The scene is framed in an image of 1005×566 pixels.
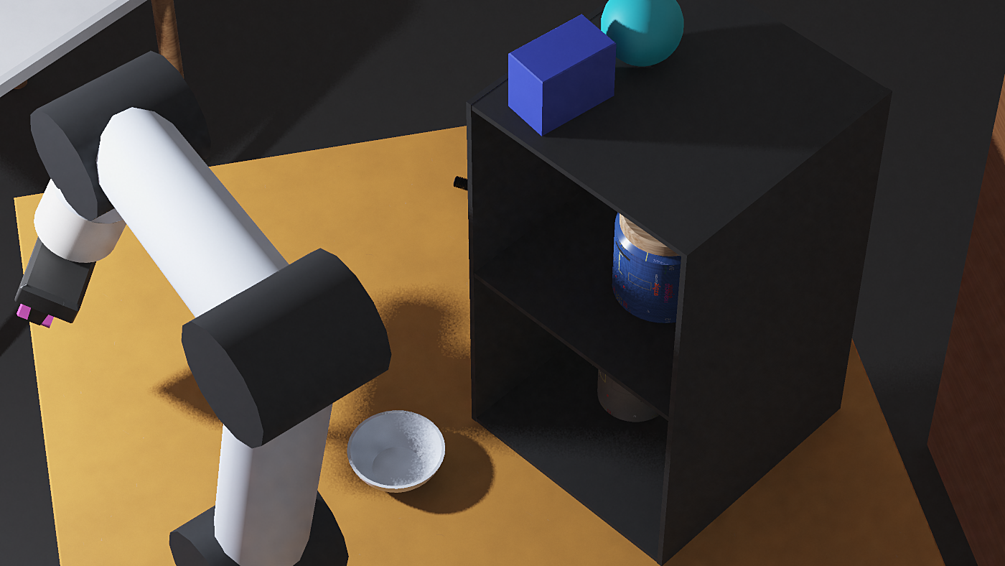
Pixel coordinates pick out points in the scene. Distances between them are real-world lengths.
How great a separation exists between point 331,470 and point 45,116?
450 mm

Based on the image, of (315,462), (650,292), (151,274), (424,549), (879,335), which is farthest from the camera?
(879,335)

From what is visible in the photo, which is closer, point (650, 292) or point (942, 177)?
point (650, 292)

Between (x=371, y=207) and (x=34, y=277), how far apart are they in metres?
0.462

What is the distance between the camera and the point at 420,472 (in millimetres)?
2242

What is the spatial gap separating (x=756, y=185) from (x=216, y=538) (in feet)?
1.710

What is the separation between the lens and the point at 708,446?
210.6 cm

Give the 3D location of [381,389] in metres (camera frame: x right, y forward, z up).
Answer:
(-0.113, 2.310, -0.100)

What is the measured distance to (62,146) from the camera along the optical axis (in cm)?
200.2

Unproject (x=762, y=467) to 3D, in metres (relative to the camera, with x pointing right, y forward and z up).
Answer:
(0.235, 2.229, -0.166)

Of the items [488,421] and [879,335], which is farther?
[879,335]

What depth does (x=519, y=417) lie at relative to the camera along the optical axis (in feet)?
7.484

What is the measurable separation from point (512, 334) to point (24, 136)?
1.497 metres

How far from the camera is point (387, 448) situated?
2.260 metres

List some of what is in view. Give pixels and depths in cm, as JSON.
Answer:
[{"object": "ball", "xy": [643, 29], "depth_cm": 195.5}]

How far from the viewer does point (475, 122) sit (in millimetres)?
1994

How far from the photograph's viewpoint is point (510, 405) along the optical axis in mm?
2291

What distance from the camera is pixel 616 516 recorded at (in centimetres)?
220.8
